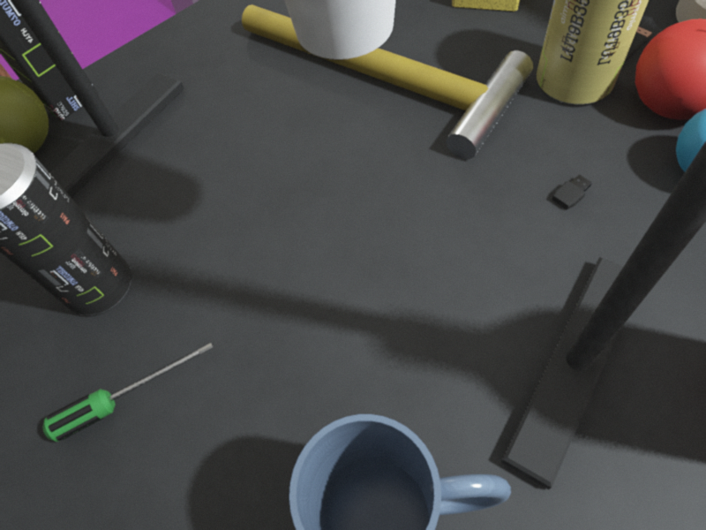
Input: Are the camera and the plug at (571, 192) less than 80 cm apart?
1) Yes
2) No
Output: 1)
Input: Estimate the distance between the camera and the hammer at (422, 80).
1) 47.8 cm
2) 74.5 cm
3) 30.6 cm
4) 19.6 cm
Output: 1)
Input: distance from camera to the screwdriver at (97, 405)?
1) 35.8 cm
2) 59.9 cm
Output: 1)
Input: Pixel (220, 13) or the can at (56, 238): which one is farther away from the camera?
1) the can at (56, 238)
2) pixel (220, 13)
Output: 2)
